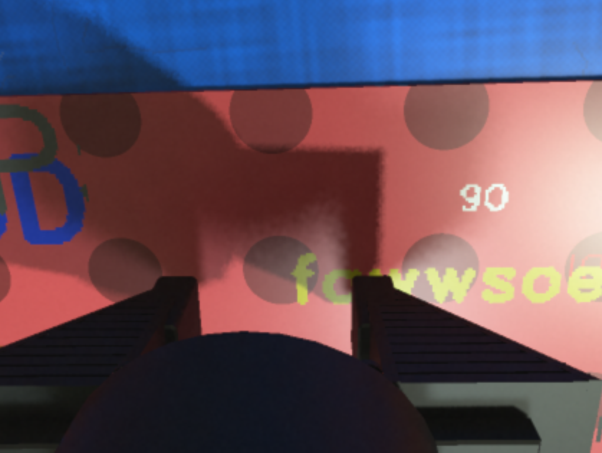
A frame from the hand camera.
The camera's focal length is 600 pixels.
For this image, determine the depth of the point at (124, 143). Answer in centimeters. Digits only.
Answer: 14.7
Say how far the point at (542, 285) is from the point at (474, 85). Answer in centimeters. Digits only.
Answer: 5.5
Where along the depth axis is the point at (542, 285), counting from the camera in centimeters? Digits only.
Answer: 15.2
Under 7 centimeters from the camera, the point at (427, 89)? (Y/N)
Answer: N
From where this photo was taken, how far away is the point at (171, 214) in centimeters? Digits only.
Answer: 15.3
